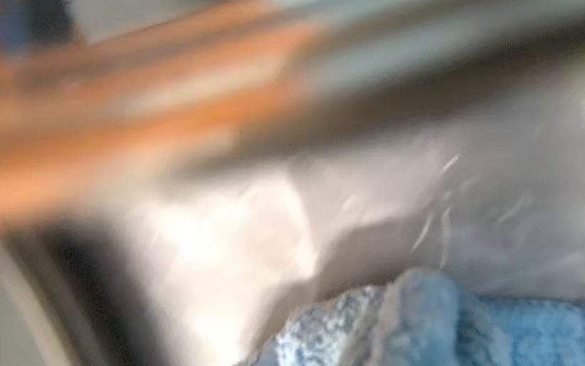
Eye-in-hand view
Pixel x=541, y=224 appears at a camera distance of 3.8 inches.
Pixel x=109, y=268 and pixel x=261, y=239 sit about 1.8 inches from each other.
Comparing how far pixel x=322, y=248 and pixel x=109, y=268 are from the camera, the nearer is pixel x=322, y=248.
